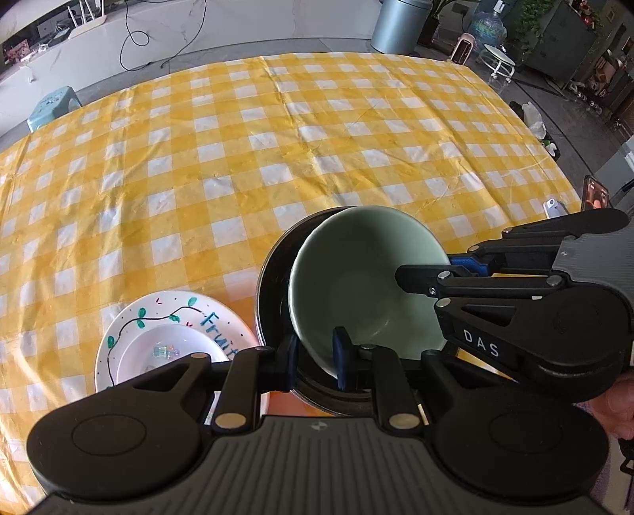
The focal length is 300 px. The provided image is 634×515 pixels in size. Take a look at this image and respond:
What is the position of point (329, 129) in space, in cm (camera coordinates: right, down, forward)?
(1.5, -18.0, 36.8)

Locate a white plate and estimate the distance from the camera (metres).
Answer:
(174, 325), 0.213 metres

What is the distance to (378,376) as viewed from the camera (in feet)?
0.270

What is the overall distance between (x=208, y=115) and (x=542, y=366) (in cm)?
43.0

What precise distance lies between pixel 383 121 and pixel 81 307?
45.4 cm

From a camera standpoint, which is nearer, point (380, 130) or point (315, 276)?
point (315, 276)

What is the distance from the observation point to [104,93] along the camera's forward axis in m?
0.942

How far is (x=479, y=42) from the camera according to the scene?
1.539 m

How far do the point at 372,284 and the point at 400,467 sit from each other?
0.142 meters

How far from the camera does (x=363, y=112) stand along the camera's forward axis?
1.303ft

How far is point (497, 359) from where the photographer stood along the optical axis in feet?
0.304

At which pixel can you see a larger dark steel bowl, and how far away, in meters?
(277,269), 0.175 meters

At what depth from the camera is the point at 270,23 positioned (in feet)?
3.726

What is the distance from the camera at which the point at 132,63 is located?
3.251 ft

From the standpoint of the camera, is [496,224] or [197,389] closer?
[197,389]

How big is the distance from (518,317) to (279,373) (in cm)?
9.0

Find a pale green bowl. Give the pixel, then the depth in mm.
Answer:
(364, 277), 182 mm

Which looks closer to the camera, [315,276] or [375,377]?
[375,377]

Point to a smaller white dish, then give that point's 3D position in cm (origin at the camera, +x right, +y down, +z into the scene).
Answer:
[167,352], at (-12.3, 7.2, 21.2)

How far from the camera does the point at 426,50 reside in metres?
1.483

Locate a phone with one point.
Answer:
(593, 194)

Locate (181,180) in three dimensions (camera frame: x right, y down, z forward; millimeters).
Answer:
(-155, -95, 302)
